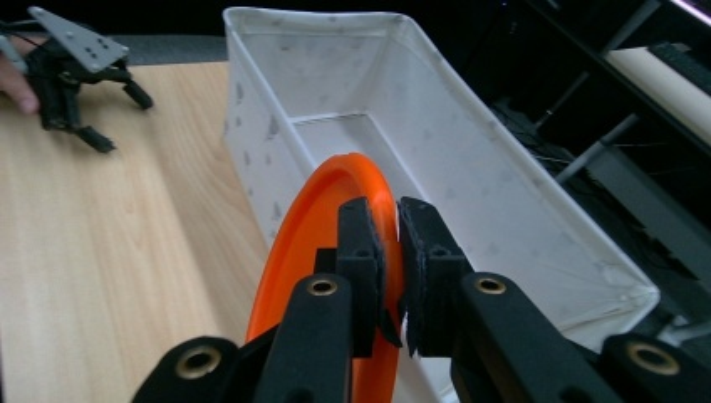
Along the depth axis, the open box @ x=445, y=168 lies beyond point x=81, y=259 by 0.160 meters.
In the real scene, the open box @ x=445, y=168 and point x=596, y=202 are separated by 1.788 meters, point to point.
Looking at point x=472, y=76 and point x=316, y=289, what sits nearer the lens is point x=316, y=289.
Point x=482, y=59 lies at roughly 1.750 meters from the camera.
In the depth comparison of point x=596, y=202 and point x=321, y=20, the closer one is point x=321, y=20.
